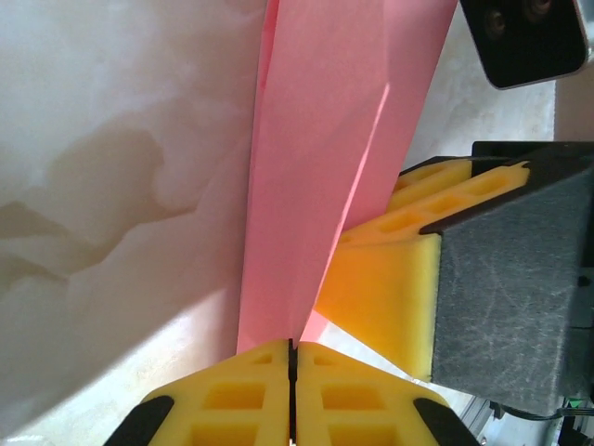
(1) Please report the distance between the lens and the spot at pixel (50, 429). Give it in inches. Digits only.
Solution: 3.4
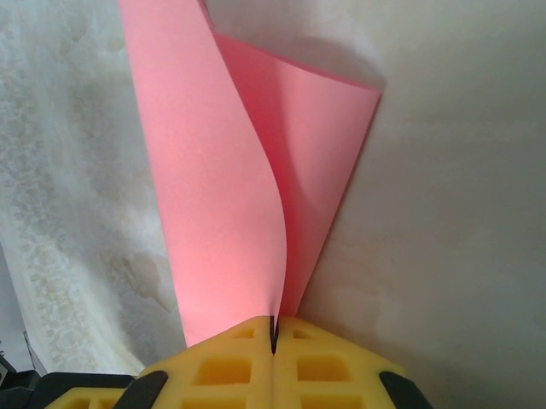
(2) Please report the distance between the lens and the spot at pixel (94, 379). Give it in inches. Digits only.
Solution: 5.8
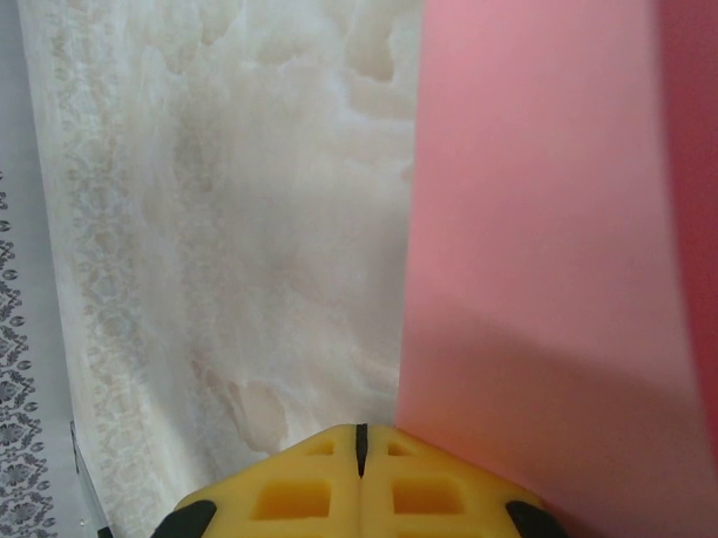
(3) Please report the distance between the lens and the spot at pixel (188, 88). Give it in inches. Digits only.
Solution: 6.1
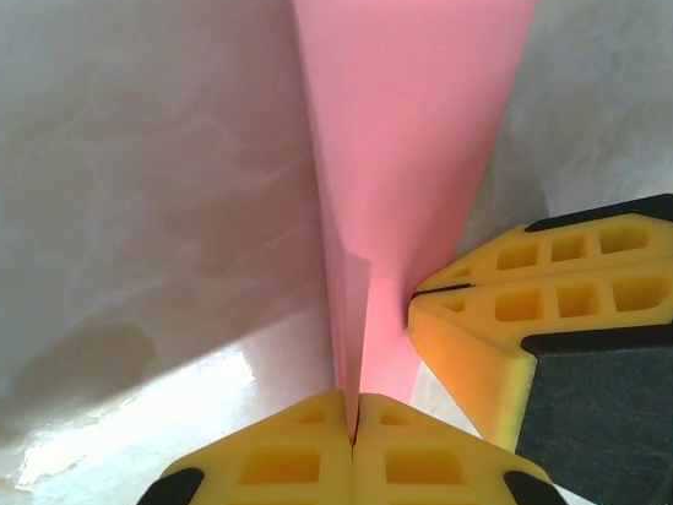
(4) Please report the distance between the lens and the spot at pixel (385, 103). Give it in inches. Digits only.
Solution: 4.4
